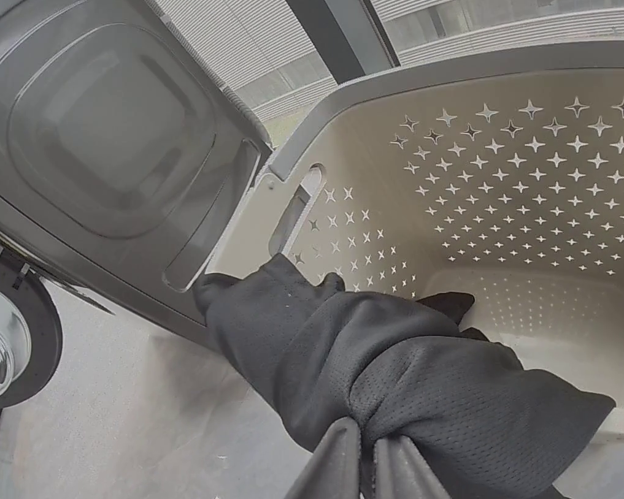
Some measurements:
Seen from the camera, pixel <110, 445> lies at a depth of 0.799 m.
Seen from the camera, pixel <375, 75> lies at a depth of 0.282 m.
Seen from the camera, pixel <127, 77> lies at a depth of 0.396 m.
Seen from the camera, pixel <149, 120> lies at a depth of 0.427 m.
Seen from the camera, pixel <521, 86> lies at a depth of 0.214 m.
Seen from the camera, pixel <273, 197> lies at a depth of 0.295 m.
